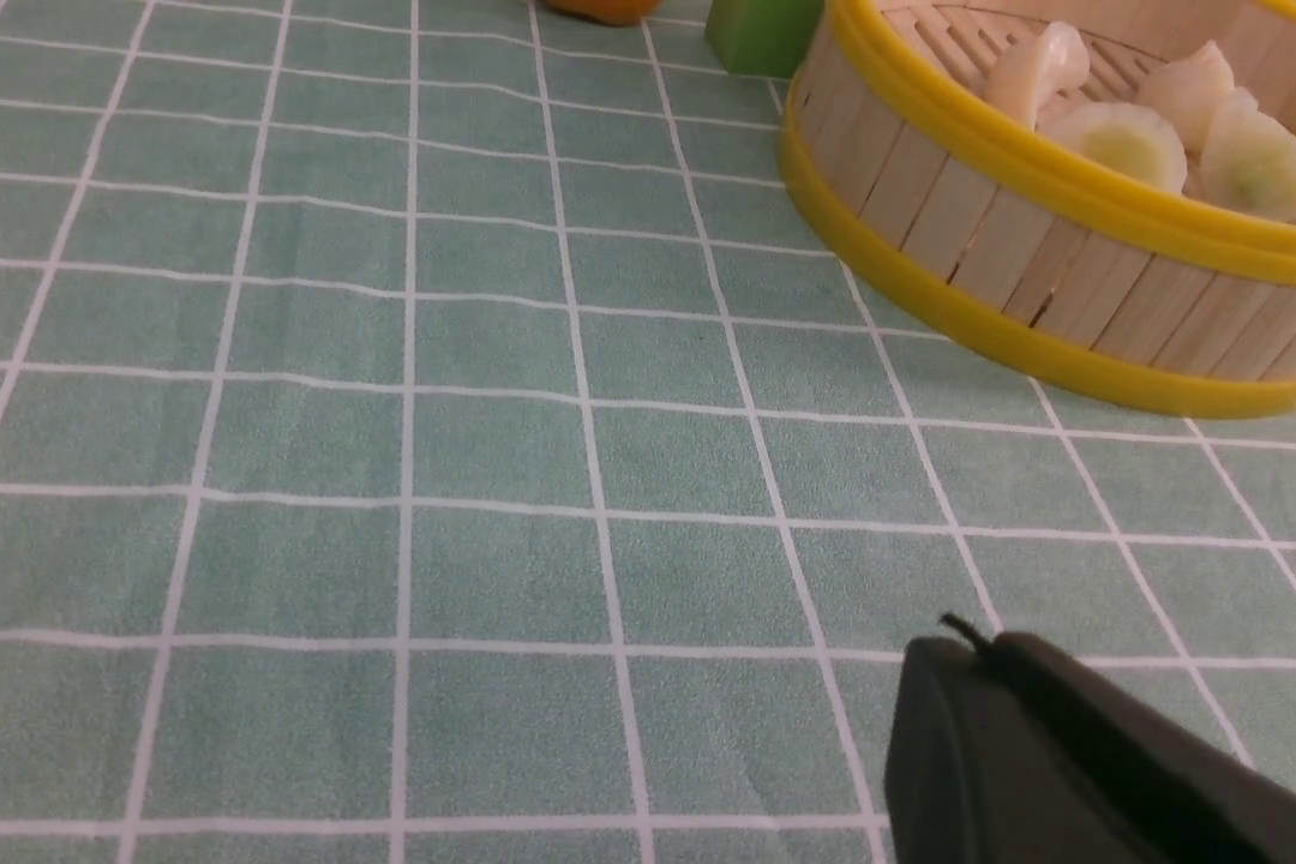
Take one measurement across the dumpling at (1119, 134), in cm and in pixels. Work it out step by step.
Real size: about 4.0 cm
Opposite edges: (1068, 110), (1185, 165)
Size in the image = sqrt((1185 - 1068)^2 + (165 - 110)^2) = 129 px
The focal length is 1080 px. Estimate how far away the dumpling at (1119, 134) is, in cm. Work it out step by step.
Depth = focal length * real size / size in the image = 1080 * 4.0 / 129 = 33.5 cm
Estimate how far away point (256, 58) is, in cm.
38.5
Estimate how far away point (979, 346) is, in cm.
33.9
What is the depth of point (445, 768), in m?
0.215
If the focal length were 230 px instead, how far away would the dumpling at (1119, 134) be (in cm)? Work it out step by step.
Depth = focal length * real size / size in the image = 230 * 4.0 / 129 = 7.1 cm
